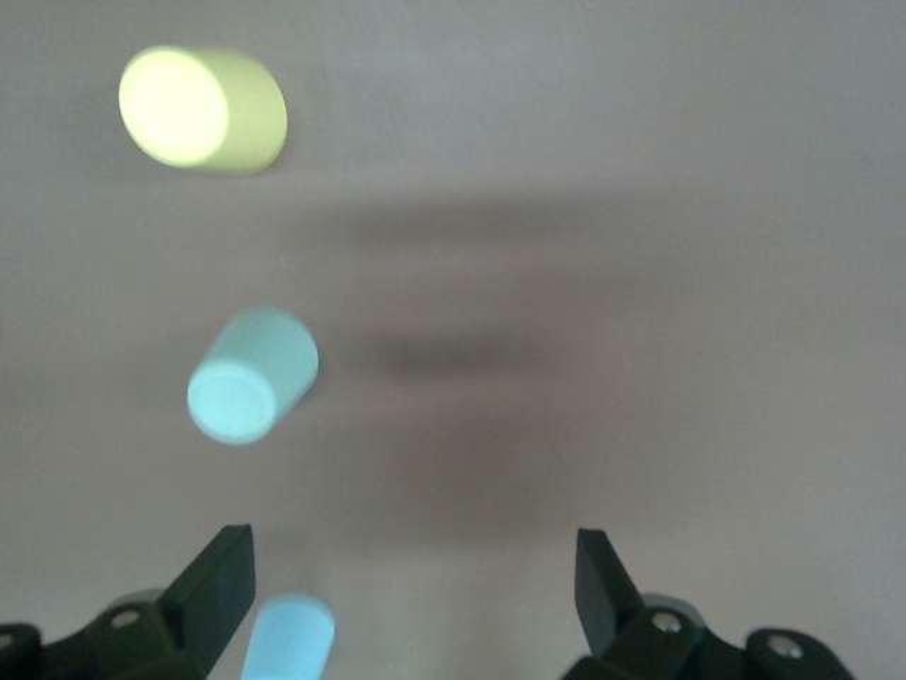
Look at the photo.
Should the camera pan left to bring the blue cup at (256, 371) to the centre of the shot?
yes
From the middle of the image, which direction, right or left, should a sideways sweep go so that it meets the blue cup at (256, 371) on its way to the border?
left
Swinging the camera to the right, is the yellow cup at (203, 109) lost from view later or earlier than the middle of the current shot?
earlier
